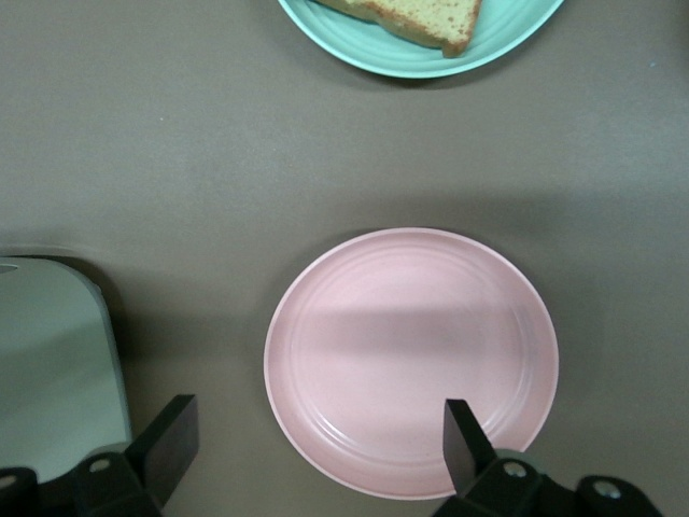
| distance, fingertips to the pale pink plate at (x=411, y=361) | 0.15 meters |
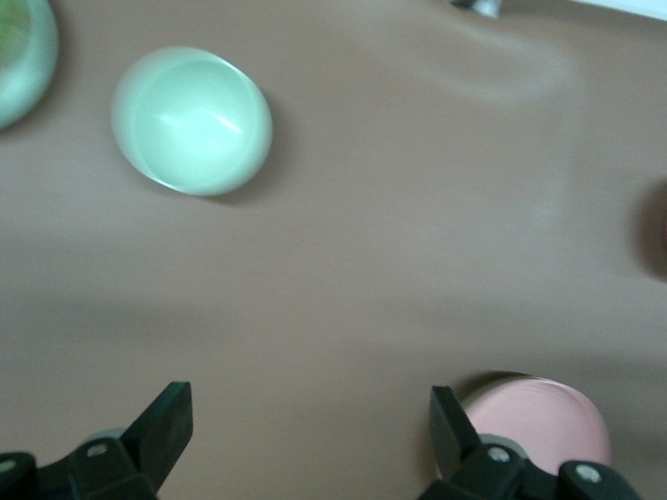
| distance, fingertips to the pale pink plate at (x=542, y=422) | 0.42 meters |
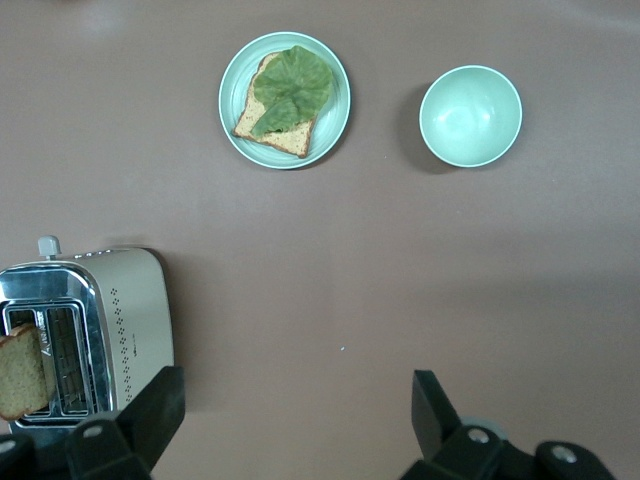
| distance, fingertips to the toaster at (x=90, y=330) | 0.42 meters |
